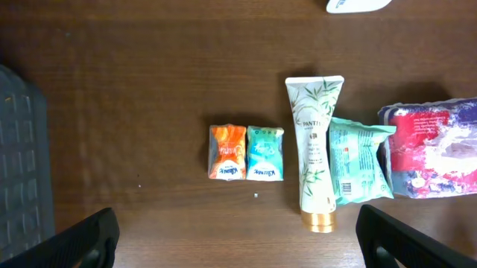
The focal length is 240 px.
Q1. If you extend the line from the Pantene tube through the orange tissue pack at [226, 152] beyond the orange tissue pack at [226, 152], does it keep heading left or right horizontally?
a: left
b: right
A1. a: left

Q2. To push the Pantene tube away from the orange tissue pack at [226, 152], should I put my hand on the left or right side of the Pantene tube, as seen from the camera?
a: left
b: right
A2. a: left

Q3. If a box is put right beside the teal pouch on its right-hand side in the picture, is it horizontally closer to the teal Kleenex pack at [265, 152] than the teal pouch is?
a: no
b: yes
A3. a: no

